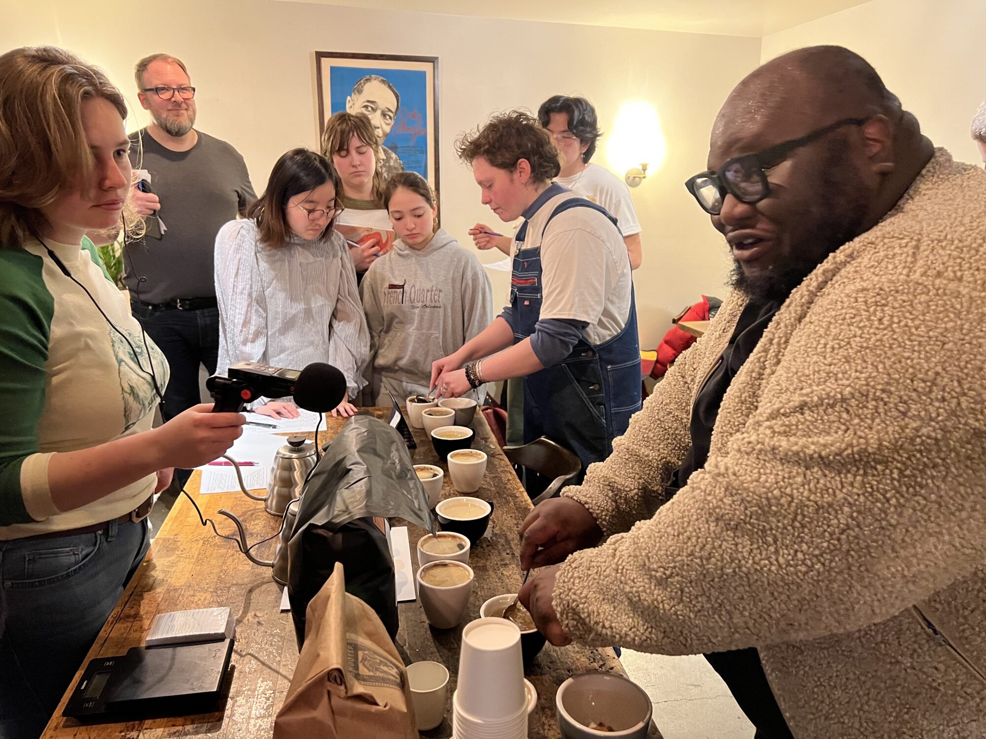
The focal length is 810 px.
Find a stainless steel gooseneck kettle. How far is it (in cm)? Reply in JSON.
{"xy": [289, 474], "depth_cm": 118.6}
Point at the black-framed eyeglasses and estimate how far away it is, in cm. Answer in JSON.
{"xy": [751, 171], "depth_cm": 69.0}
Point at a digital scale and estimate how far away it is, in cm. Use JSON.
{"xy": [153, 680], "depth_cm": 79.5}
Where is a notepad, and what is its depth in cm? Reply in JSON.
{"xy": [190, 626], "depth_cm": 87.1}
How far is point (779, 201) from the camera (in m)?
0.684
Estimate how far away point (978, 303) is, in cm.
57.1
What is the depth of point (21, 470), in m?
0.841
